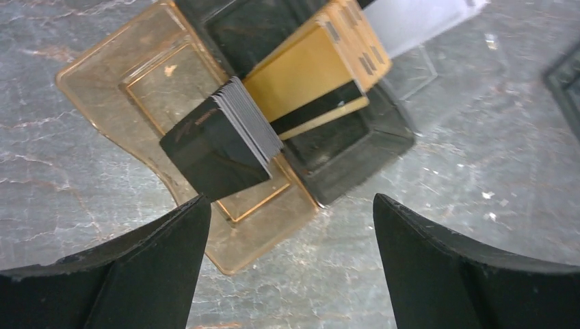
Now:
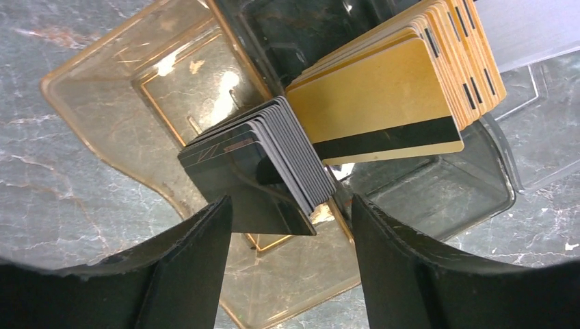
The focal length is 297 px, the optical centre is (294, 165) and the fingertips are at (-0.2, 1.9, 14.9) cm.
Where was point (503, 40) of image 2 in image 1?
[391, 31]
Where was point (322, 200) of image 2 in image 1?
[273, 153]
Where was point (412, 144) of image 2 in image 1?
[333, 107]
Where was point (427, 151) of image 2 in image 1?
[346, 110]
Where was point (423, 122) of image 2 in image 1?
[337, 89]
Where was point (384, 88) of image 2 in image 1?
[307, 68]
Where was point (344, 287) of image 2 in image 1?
[297, 224]
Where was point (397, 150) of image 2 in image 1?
[325, 114]
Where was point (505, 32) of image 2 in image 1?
[392, 25]
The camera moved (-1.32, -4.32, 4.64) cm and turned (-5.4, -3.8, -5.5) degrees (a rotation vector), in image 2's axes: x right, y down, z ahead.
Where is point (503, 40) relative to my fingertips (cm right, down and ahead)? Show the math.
In image 1: (391, 31)
Lens distortion: small
Corrected for the turn = (391, 31) rotated by (5.4, 3.8, 5.5) degrees = (434, 3)
Disparity in x = 434 - 503 = -69 px
Pixels from centre = 434 - 294 = 140 px
Depth = (focal length * move right - pixels from centre * move ahead) / disparity = (297 * (-1.32) - 140 * 4.64) / (-69) = (-392.04 - 649.6) / (-69) = -1041.64 / (-69) = 15.1 cm
Right of the camera ~ 10.8 cm
Down from the camera ~ -6.4 cm
Offset = (right, down, depth) - fingertips = (10.8, -6.4, 15.1) - (-0.2, 1.9, 14.9) = (11.0, -8.3, 0.2) cm
Between the fingers? no
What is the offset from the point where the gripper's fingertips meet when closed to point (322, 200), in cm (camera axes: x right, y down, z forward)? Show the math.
In image 1: (273, 153)
Lens distortion: small
Corrected for the turn = (273, 153) rotated by (5.4, 3.8, 5.5) degrees = (295, 124)
Disparity in y = 124 - 200 = -76 px
Pixels from centre = 124 - 165 = -41 px
Depth = (focal length * move down - pixels from centre * move ahead) / disparity = (297 * (-4.32) - (-41) * 4.64) / (-76) = (-1283.04 - (-190.24)) / (-76) = -1092.8 / (-76) = 14.4 cm
Right of the camera = (x - centre x) * depth / focal length = (322 - 294) * 14.4 / 297 = 1.4 cm
Down from the camera = (y - centre y) * depth / focal length = (200 - 165) * 14.4 / 297 = 1.7 cm
Offset = (right, down, depth) - fingertips = (1.4, 1.7, 14.4) - (-0.2, 1.9, 14.9) = (1.6, -0.2, -0.5) cm
Between the fingers? yes
